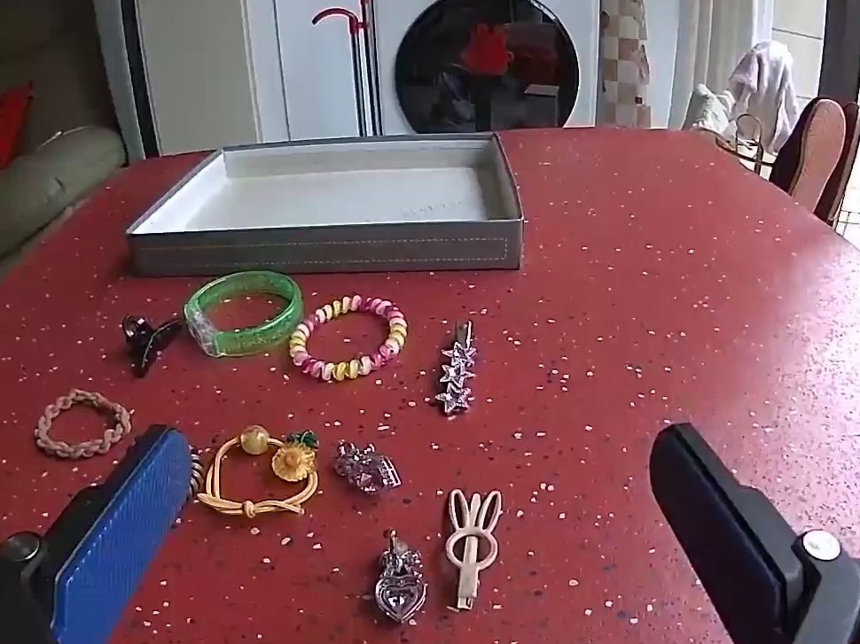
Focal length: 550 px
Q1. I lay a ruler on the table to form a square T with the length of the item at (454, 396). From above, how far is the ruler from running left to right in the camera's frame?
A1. 11 degrees

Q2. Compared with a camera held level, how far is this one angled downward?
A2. 36 degrees

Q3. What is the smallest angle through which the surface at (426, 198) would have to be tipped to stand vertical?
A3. 88 degrees

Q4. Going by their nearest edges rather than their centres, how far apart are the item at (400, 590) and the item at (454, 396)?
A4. 76 millimeters

